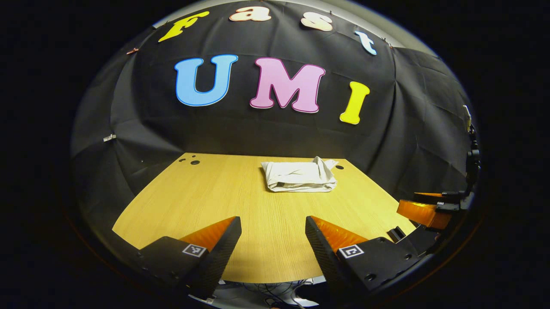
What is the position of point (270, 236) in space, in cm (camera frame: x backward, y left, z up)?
(-31.9, 1.2, -24.7)

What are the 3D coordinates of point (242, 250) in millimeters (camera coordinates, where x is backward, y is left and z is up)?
(-263, 81, -265)

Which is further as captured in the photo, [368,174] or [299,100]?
[368,174]

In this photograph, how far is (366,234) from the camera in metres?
0.292

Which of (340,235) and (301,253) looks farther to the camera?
(301,253)

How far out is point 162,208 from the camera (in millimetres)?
328

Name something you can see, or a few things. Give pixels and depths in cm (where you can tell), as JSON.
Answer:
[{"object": "trousers", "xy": [299, 174]}, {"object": "wooden table", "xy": [240, 201], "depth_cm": 44.7}]

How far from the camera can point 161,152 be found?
2.212 ft

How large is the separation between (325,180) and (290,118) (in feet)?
1.248

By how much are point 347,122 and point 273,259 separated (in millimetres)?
798

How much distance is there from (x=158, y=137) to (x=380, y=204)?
1.247 m

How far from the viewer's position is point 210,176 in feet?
1.887

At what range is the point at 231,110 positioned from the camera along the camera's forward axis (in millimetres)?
614

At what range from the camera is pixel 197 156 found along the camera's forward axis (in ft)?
2.513

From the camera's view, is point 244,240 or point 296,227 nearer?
point 244,240

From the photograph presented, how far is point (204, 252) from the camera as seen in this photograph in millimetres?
67

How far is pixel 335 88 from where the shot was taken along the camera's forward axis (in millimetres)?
582

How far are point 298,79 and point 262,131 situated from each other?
352mm
